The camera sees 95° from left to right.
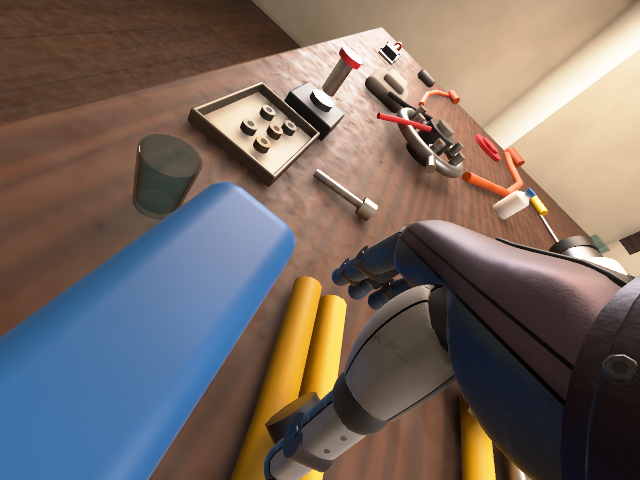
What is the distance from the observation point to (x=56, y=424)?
0.123m

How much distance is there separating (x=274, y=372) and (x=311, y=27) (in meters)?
3.492

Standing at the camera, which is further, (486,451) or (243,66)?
(243,66)

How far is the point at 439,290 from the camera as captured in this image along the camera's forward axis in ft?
0.252

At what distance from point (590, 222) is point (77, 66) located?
3556 millimetres

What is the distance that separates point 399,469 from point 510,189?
1.354 m

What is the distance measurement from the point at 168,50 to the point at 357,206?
1.880 metres

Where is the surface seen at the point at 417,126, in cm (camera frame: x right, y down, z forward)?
(27.3, -31.8, 82.0)

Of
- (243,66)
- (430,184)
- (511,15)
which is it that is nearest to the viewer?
(243,66)

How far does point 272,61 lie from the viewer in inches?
27.36

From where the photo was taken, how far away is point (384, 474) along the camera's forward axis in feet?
1.017

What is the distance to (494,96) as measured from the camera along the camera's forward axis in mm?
2787

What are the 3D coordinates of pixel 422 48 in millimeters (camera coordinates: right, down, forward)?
(962, -1798, 2749)

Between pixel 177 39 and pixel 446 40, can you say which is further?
pixel 446 40

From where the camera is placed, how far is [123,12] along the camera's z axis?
66.58 inches

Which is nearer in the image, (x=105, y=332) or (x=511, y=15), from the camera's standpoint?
(x=105, y=332)

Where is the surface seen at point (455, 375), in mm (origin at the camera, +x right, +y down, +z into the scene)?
(30, 30, 66)

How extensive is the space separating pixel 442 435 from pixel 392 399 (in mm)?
400

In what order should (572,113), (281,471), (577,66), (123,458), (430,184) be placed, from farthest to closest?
1. (577,66)
2. (572,113)
3. (430,184)
4. (123,458)
5. (281,471)

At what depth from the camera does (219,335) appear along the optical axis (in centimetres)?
18.3

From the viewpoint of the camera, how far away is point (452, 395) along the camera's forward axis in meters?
0.434

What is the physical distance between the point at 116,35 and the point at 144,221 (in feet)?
6.132

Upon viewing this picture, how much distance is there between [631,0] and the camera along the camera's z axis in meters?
2.179
